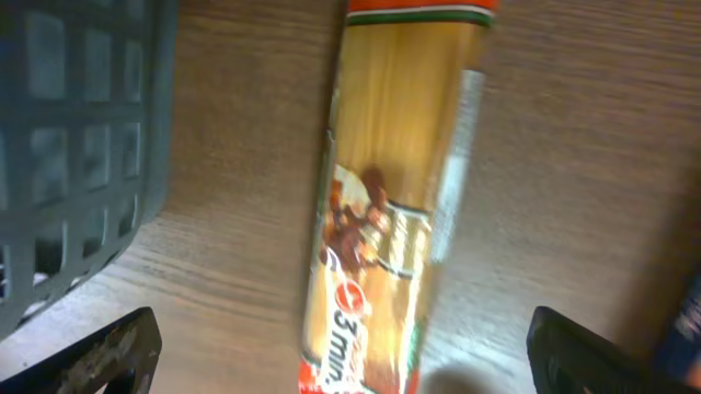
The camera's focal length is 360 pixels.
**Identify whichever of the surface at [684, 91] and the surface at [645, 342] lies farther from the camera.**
The surface at [645, 342].

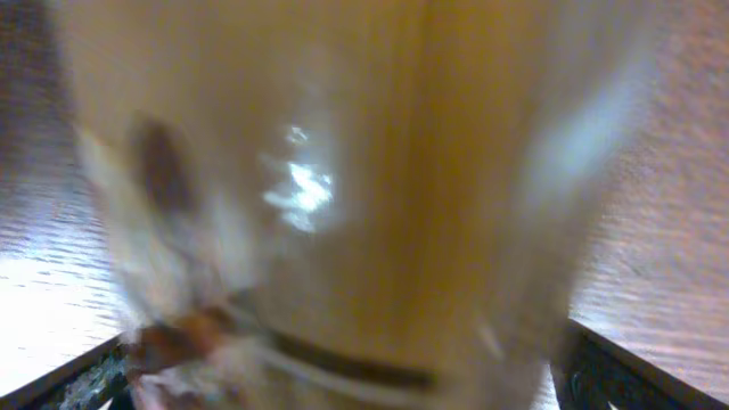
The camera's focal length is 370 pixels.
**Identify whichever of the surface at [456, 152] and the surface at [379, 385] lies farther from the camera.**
The surface at [379, 385].

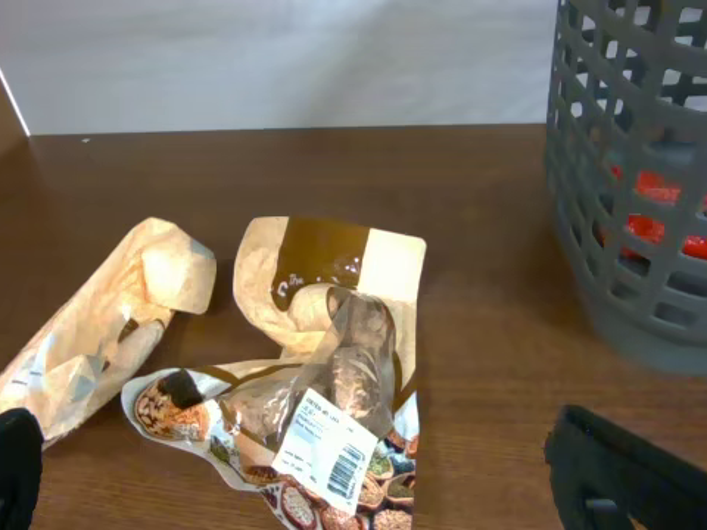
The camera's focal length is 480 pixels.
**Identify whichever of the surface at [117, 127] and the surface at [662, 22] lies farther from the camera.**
The surface at [117, 127].

